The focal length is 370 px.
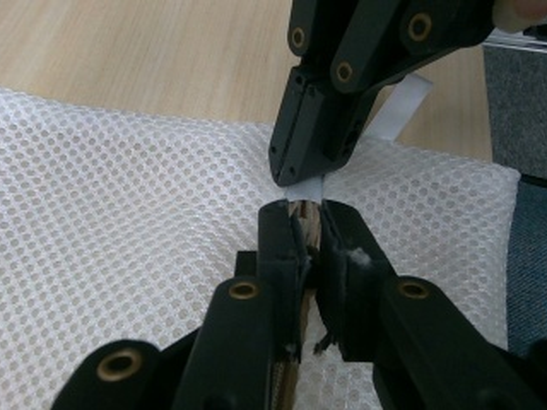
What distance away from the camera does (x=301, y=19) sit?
9.9 centimetres

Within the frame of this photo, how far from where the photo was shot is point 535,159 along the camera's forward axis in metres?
0.870

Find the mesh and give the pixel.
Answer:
(84, 222)

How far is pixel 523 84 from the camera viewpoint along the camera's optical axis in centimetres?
95.7

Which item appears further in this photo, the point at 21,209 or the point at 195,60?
the point at 195,60

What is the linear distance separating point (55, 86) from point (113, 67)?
25 millimetres

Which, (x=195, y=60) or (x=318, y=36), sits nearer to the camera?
(x=318, y=36)

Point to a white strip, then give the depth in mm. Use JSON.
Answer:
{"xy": [402, 108], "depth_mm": 136}

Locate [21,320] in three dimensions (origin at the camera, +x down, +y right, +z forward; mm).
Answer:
(37, -80, 118)

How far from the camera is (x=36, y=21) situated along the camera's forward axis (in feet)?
0.569

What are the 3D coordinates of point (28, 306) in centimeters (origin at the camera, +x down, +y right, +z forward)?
(3.3, -7.9, 11.9)

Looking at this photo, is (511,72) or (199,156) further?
(511,72)

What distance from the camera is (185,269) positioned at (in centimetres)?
12.3

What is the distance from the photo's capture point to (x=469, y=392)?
4.5 centimetres

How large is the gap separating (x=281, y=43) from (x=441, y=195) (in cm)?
10.2

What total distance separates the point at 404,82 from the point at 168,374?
0.125 metres

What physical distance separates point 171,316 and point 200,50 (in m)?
0.118

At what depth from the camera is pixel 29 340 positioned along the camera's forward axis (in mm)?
115

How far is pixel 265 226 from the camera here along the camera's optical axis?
8.7 cm
